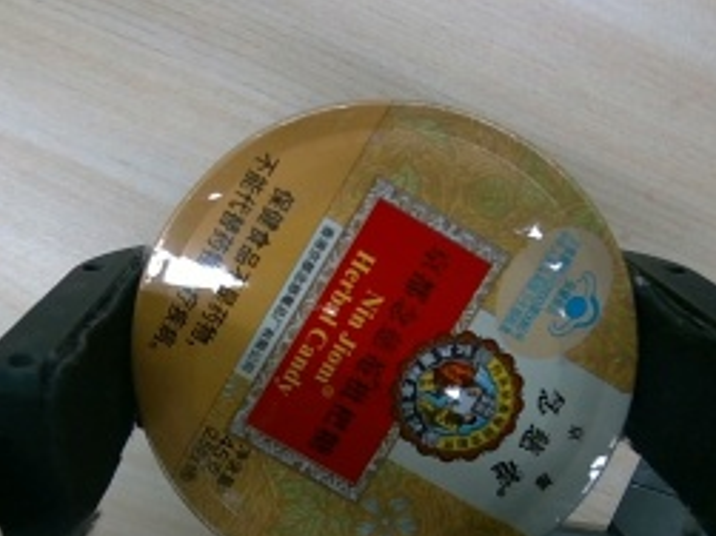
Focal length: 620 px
grip width for the red label ... 12mm.
d(the round candy tin at (386, 329), the red label at (409, 277)) ... 7mm.
the red label longest visible dimension ... 30mm.
the red label depth (from camera) ... 72mm.
